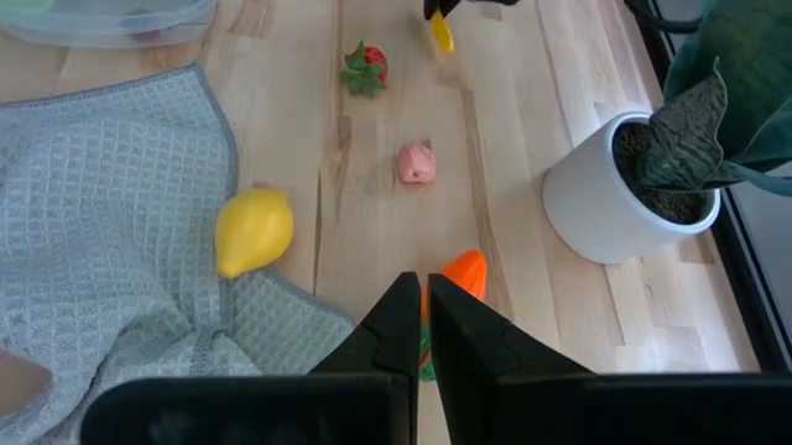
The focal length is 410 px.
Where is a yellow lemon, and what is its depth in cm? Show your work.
Position in the image: (254, 224)
Edge pixels: (254, 189), (254, 268)
Apparent size = 268 - 189 = 79 px
Real size ~ 4.6 cm
Depth = focal length * real size / apparent size = 410 * 4.6 / 79 = 23.9 cm
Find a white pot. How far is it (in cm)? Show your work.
Position in the image: (609, 228)
Edge pixels: (579, 144), (665, 244)
Apparent size = sqrt((665 - 579)**2 + (244 - 144)**2) = 132 px
Real size ~ 9.0 cm
Depth = focal length * real size / apparent size = 410 * 9.0 / 132 = 28.0 cm
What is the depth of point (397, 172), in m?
0.31
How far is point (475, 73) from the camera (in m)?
0.37
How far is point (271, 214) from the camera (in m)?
0.23
